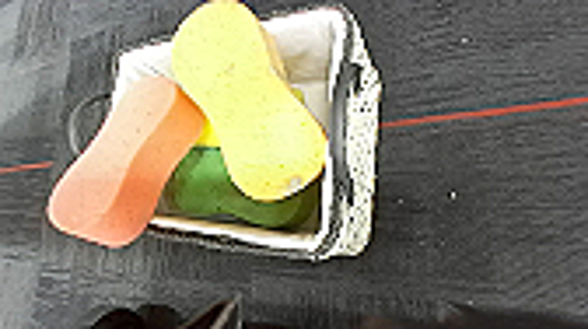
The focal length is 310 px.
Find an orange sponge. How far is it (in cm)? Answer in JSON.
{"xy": [106, 190], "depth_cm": 35.0}
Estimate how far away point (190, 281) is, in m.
0.560
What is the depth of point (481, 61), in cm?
42.7
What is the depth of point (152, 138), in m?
0.371
